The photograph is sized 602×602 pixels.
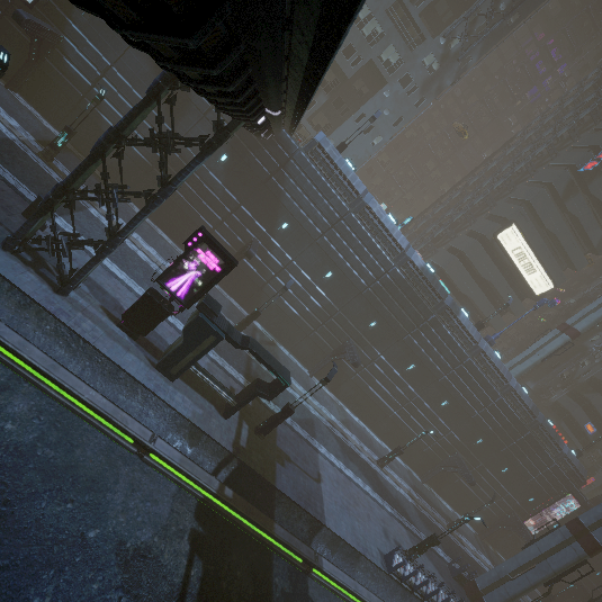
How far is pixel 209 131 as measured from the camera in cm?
2533

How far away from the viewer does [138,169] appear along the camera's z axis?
85.7 ft

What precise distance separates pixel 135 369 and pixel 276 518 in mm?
9942

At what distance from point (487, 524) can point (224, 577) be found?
4048 centimetres

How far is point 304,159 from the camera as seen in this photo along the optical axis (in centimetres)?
2613

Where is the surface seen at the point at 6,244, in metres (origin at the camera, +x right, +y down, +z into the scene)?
(-11.46, -2.23, 14.29)

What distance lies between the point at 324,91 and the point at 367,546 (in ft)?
134

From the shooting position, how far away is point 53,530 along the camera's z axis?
35.6ft

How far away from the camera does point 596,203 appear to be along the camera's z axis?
40934mm

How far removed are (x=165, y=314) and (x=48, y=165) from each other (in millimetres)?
12899

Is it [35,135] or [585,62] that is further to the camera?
[585,62]

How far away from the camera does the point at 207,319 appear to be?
16463 millimetres

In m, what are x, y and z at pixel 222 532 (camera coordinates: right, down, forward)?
(-3.22, 9.51, 15.47)

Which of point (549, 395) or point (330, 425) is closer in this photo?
point (330, 425)

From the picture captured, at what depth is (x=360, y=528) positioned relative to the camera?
22.3 meters

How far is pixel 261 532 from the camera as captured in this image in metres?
16.9

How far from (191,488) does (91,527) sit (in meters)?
4.26

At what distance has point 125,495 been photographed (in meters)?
13.2

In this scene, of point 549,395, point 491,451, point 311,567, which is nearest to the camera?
point 311,567

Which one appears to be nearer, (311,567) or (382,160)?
(311,567)

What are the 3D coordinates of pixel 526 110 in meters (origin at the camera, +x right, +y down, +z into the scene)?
(39.94, -33.80, 61.00)

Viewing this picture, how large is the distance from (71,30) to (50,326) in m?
20.6

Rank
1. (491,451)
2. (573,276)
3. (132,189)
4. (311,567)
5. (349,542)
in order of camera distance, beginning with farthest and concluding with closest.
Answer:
(573,276)
(491,451)
(132,189)
(349,542)
(311,567)
